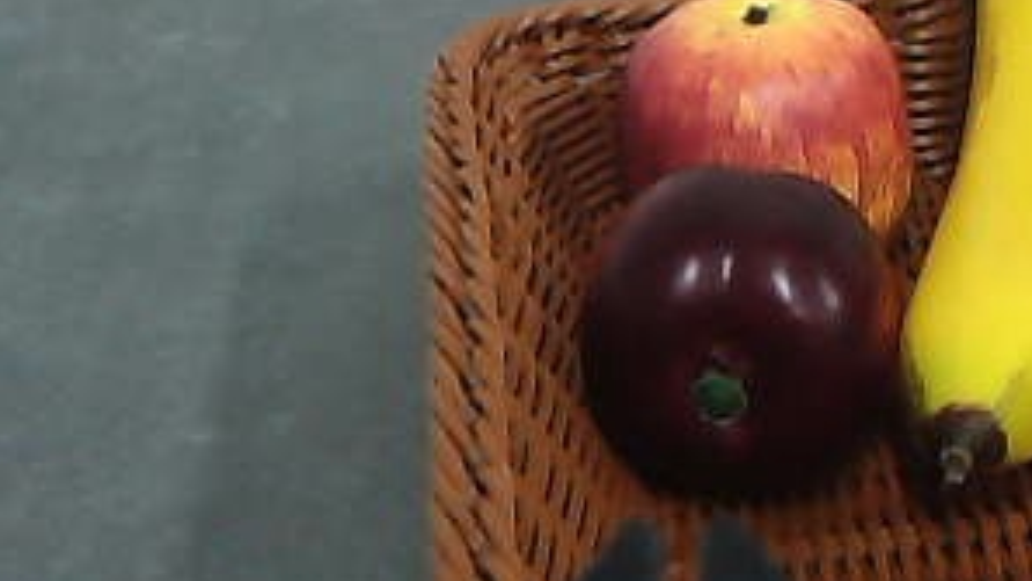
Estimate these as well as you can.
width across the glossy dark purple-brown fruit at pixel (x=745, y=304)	60 mm
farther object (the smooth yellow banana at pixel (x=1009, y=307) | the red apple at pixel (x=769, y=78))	The red apple
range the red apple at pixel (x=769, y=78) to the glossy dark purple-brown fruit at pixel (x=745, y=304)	73 mm
